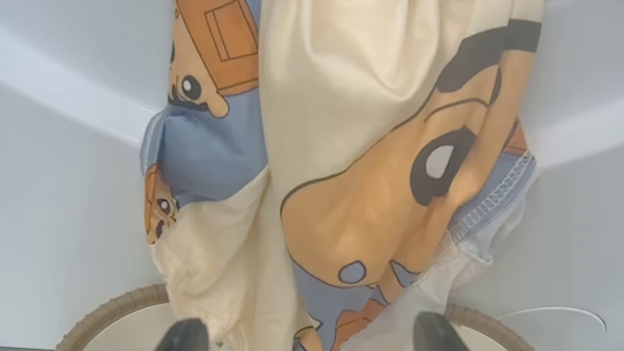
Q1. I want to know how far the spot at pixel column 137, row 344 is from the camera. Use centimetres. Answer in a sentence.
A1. The distance between the lens and the spot at pixel column 137, row 344 is 31.0 cm.

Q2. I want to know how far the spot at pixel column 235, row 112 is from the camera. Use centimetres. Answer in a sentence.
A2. The distance between the lens and the spot at pixel column 235, row 112 is 20.4 cm.

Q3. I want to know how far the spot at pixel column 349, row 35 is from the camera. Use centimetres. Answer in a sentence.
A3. The distance between the lens and the spot at pixel column 349, row 35 is 18.4 cm.

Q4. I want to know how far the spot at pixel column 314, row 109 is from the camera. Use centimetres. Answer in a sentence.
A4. The distance between the lens and the spot at pixel column 314, row 109 is 18.7 cm.

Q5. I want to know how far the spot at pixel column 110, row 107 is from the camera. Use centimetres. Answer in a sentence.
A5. The distance between the lens and the spot at pixel column 110, row 107 is 24.1 cm.

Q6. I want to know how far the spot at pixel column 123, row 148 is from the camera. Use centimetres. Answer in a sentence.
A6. The distance between the lens and the spot at pixel column 123, row 148 is 24.6 cm.

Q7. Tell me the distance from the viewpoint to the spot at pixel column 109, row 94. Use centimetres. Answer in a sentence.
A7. The scene depth at the spot at pixel column 109, row 94 is 24.2 cm.

